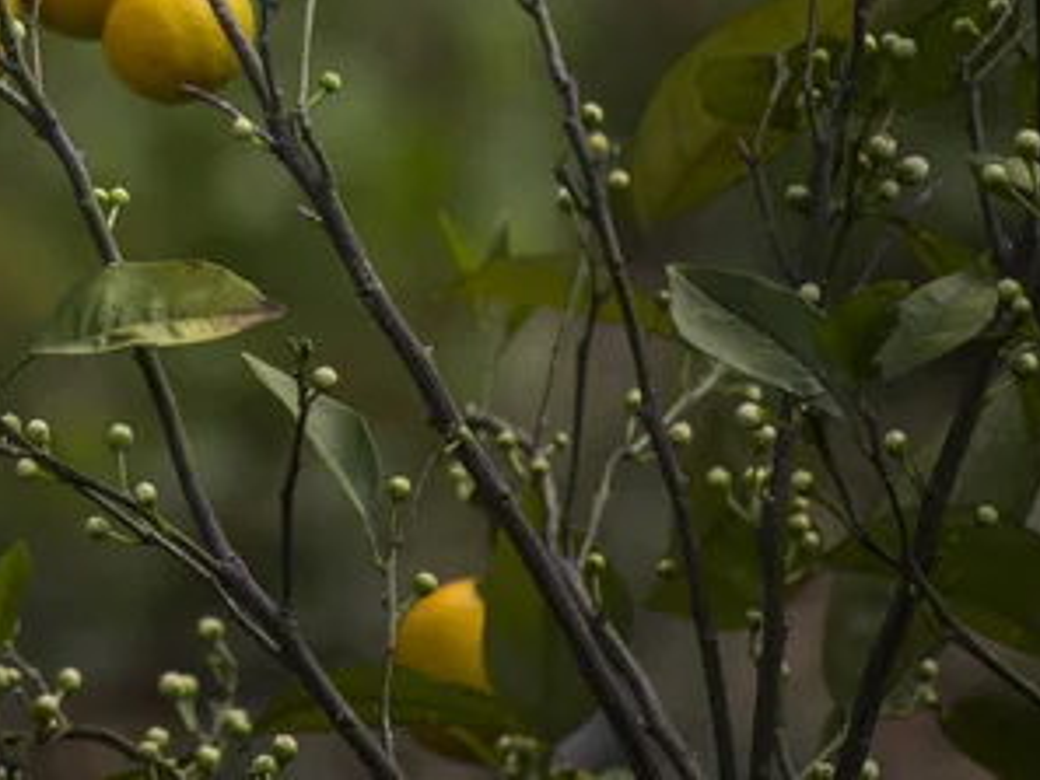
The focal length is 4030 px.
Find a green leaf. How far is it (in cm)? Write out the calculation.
Pixel: (400, 704)
Edges: (274, 701), (523, 718)
Size in pixels = √((523 − 274)² + (718 − 701)²) = 250 px
Actual size ≈ 7.0 cm
Depth = focal length × actual size / size in pixels = 4030 × 7.0 / 250 = 112.8 cm
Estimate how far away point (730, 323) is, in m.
1.024
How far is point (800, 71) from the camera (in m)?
1.136
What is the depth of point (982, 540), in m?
1.070
